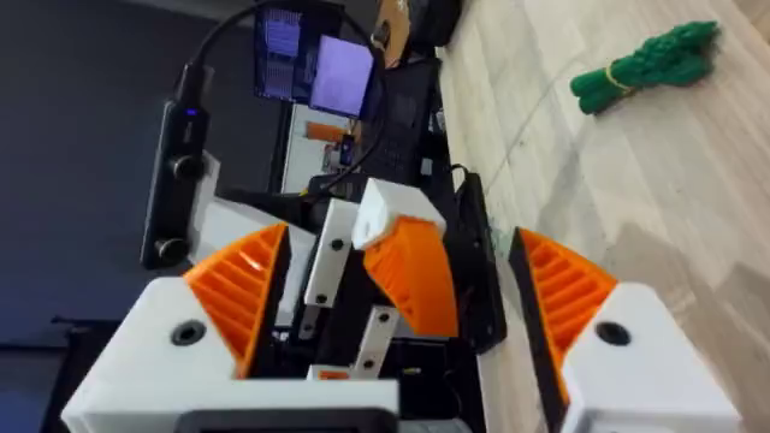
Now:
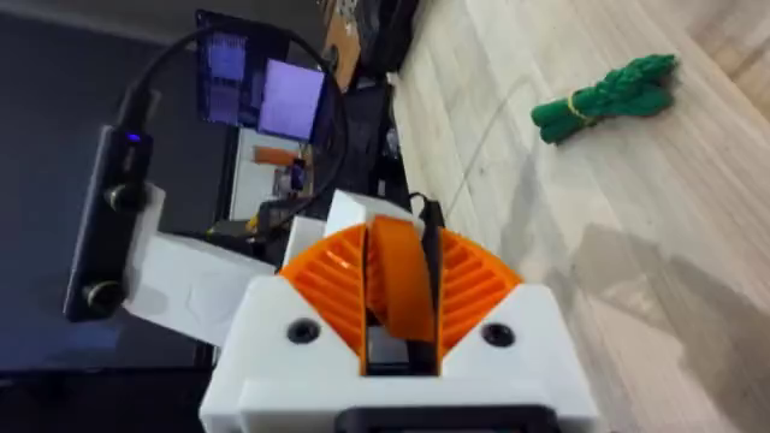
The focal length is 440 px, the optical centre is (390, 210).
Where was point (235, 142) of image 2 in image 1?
[288, 117]
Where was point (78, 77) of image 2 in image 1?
[147, 54]
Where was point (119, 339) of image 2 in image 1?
hidden
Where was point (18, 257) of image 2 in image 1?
[96, 220]
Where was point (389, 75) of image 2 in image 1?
[437, 49]
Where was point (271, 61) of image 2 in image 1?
[324, 38]
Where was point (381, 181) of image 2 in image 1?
[424, 157]
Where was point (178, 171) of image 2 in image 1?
[235, 144]
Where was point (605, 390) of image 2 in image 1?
hidden
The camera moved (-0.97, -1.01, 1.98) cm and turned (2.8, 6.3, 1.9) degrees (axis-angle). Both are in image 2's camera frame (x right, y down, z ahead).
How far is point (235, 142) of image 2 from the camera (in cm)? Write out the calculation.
Same point in image 1: (288, 117)
Lens distortion: small
Without the rotation = (288, 117) rotated by (-2.8, -6.3, -1.9) degrees = (234, 141)
Parallax in x = 234 − 235 = -1 px, too small to triangulate
Depth ≈ 239.3 cm
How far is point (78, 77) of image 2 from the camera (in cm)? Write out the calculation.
Same point in image 1: (147, 54)
Lens distortion: small
Without the rotation = (147, 54) rotated by (-2.8, -6.3, -1.9) degrees = (79, 77)
Parallax in x = 79 − 78 = 1 px, too small to triangulate
Depth ≈ 221.6 cm
